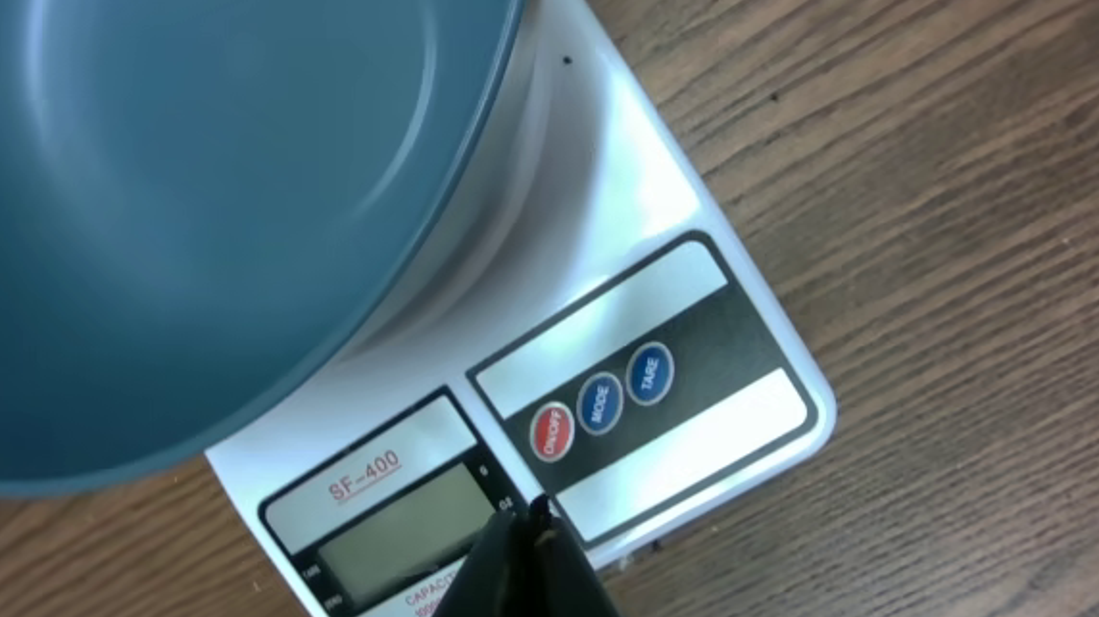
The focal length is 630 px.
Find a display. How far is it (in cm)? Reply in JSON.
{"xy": [390, 550], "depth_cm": 17.0}
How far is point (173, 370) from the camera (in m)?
0.13
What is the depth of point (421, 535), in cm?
16.8
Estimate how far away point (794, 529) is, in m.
0.17
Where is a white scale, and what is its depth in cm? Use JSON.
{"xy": [608, 387], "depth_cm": 15.4}
